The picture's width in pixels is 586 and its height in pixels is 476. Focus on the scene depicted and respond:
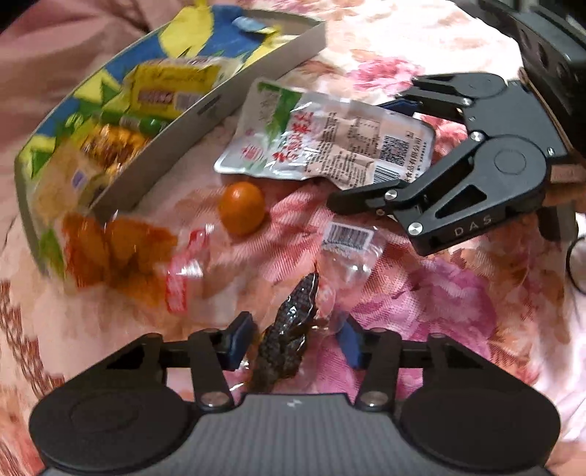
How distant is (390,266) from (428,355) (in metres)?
0.088

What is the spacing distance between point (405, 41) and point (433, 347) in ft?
1.225

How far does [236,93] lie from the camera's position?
7.55 inches

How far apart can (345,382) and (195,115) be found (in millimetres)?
208

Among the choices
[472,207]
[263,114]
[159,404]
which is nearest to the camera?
[159,404]

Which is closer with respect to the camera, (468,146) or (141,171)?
(468,146)

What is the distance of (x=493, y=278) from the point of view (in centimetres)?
16.2

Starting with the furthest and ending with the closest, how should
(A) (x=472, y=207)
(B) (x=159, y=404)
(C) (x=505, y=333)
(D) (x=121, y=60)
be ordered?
1. (D) (x=121, y=60)
2. (C) (x=505, y=333)
3. (A) (x=472, y=207)
4. (B) (x=159, y=404)

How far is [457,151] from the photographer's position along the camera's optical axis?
0.117 metres

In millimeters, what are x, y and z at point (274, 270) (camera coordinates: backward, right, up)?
(-167, -12, -10)

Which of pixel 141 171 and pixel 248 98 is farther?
pixel 248 98

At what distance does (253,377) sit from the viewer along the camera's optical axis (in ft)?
0.424

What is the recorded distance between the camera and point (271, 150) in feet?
0.621

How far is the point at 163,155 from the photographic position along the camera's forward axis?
174 millimetres

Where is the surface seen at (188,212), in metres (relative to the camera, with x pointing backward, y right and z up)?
(-0.180, -0.075, 0.030)

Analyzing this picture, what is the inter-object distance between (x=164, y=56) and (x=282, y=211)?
12.19 inches

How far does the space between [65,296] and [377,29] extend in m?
0.461

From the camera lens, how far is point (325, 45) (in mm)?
231

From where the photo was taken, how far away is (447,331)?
0.151 metres

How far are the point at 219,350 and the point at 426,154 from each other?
0.579 feet

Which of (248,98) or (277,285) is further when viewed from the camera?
(248,98)

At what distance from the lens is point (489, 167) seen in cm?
10.0

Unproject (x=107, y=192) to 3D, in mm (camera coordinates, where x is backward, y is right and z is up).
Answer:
(-149, -128, 43)
